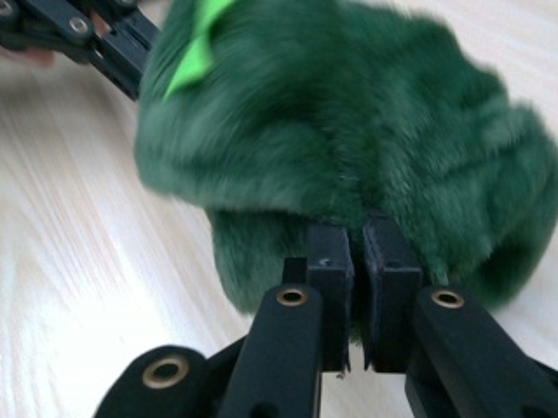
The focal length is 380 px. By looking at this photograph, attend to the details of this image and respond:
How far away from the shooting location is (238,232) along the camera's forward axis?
0.10 m

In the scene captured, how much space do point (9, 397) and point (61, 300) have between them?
38 millimetres

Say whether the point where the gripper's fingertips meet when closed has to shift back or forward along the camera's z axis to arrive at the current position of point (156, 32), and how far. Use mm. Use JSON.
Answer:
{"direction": "forward", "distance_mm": 53}

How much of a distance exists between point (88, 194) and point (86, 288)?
5.4 cm

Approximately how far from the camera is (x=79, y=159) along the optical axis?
0.22 meters

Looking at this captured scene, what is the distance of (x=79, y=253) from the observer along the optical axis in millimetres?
181

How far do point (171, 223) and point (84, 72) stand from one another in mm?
152

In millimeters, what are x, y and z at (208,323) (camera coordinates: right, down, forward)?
(-28, 45, 153)

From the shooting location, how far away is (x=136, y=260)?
0.17 m

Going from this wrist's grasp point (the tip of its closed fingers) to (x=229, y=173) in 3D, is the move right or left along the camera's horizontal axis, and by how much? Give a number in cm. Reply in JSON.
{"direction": "left", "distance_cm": 3.0}

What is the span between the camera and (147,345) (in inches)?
5.97

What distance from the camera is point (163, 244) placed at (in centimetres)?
17.7

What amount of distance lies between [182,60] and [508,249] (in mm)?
103

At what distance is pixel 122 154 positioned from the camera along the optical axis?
0.21 m

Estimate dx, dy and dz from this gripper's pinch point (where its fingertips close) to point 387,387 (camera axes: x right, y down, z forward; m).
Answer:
(0.020, 0.056, 0.018)

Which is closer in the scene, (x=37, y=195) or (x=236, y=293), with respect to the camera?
(x=236, y=293)

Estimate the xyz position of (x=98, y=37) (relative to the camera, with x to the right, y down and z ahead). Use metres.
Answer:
(-0.070, -0.067, 0.153)

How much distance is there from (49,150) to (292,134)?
19.1 centimetres

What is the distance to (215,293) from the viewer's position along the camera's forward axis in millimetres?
159

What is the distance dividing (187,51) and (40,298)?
13.5 cm

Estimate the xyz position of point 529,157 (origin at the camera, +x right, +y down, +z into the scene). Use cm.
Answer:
(7.0, -1.4, 10.0)

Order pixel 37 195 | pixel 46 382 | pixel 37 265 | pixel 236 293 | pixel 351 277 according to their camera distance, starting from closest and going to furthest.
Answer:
pixel 351 277 → pixel 236 293 → pixel 46 382 → pixel 37 265 → pixel 37 195

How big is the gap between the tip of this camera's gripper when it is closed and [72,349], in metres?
0.12

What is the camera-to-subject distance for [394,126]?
95 millimetres

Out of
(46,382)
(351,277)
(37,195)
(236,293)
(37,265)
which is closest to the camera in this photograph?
(351,277)

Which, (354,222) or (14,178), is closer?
(354,222)
